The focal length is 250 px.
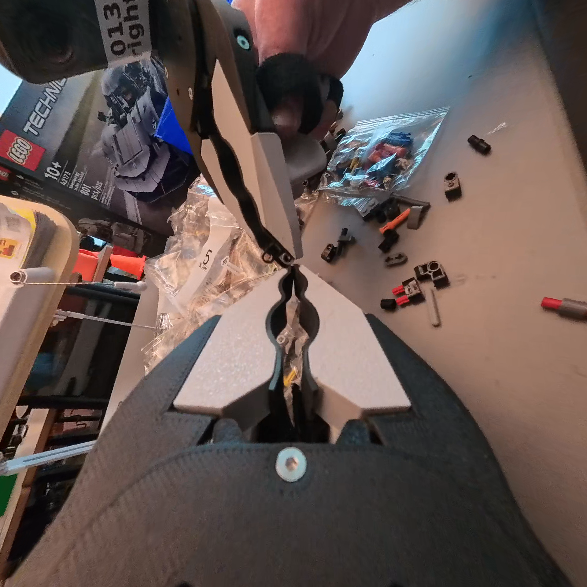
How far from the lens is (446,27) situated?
0.676 feet

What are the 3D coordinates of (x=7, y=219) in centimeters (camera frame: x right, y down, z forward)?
(-25.1, -6.4, 21.6)

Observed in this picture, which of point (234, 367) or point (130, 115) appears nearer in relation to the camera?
point (234, 367)

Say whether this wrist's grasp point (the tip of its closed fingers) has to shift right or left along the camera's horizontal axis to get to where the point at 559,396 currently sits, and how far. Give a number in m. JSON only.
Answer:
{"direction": "right", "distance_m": 0.115}

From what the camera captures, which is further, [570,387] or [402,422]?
[570,387]

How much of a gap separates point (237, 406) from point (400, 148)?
0.218 m

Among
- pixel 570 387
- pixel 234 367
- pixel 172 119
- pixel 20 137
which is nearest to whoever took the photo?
pixel 234 367

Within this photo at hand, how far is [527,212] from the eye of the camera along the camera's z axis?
5.24 inches

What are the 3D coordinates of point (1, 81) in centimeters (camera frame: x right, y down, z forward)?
(-39.6, -28.8, 33.5)

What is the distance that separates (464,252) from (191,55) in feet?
0.608

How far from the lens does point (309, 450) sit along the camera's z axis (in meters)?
0.051

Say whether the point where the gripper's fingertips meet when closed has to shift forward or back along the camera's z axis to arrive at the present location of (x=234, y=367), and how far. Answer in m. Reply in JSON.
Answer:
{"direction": "back", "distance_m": 0.078}

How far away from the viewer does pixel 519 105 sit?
5.95 inches

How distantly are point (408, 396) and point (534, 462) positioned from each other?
95mm

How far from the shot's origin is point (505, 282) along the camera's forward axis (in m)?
0.131

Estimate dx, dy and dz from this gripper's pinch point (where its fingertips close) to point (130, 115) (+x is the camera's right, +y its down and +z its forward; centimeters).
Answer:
(-29.3, -30.4, 29.0)

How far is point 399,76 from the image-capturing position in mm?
225

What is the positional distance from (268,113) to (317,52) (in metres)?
0.072

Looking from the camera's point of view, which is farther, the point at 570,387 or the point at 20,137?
the point at 20,137

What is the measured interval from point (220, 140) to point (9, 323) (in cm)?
22.8

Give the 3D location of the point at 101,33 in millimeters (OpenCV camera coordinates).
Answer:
(-100, -136, 129)

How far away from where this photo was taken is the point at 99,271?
4.587 ft

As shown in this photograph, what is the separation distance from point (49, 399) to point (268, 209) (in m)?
1.332

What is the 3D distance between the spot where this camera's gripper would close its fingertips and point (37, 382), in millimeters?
1314

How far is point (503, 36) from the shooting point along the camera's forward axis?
17.1cm

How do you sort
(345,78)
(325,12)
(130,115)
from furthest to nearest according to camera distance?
(130,115)
(345,78)
(325,12)

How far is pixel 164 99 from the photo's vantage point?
494 mm
